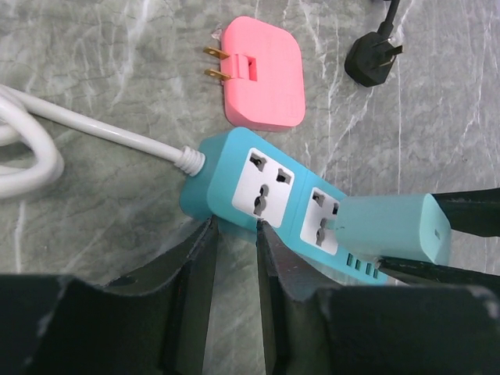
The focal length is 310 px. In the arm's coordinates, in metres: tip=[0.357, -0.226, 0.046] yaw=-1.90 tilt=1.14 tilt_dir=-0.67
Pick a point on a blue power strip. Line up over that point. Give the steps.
Blue power strip: pixel (207, 194)
Spot straight below the gripper: (235, 225)
Error right in the picture ≈ -0.017 m
Error up in the picture ≈ 0.014 m
Picture right, in the arm's axes = (cos(yaw), sin(yaw)) = (cos(-1.90), sin(-1.90)) = (-0.323, -0.946)
Picture up, in the arm's axes = (-sin(yaw), cos(yaw)) = (0.946, -0.323)
Move = error right * picture right + error up * picture up = -0.017 * (-0.323, -0.946) + 0.014 * (0.946, -0.323) = (0.019, 0.012) m
Target = tip + move = (0.357, -0.226) + (0.019, 0.012) = (0.376, -0.214) m
Distance to move = sqrt(0.019^2 + 0.012^2) = 0.022 m
Already lined up (within 0.02 m)? 0.022 >= 0.02, so no
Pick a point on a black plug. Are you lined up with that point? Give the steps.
Black plug: pixel (370, 58)
Spot straight below the gripper: (235, 225)
Error right in the picture ≈ 0.129 m
Error up in the picture ≈ 0.138 m
Picture right, in the arm's axes = (cos(yaw), sin(yaw)) = (cos(-1.90), sin(-1.90)) = (-0.323, -0.946)
Picture up, in the arm's axes = (-sin(yaw), cos(yaw)) = (0.946, -0.323)
Move = error right * picture right + error up * picture up = 0.129 * (-0.323, -0.946) + 0.138 * (0.946, -0.323) = (0.089, -0.167) m
Target = tip + move = (0.357, -0.226) + (0.089, -0.167) = (0.446, -0.393) m
Distance to move = sqrt(0.089^2 + (-0.167)^2) = 0.189 m
Lined up (within 0.02 m)? 0.189 >= 0.02, so no
